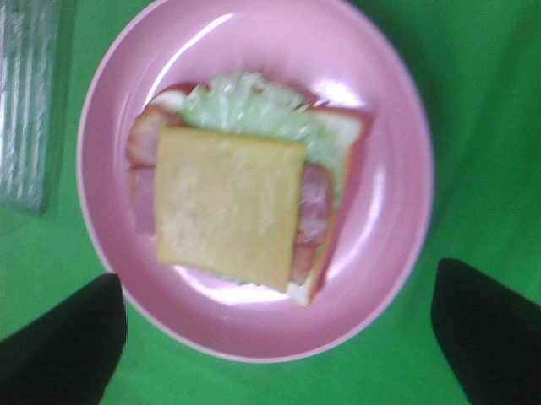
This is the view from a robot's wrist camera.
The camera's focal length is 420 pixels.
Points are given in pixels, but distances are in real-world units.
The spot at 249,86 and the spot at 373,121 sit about 2.7 inches from each other.
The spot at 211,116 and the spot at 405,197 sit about 4.4 inches from each other.
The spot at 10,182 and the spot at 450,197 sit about 12.3 inches from each other.
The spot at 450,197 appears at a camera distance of 8.9 inches.
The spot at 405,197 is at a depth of 8.7 inches.
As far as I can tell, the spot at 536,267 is 8.7 inches from the camera.
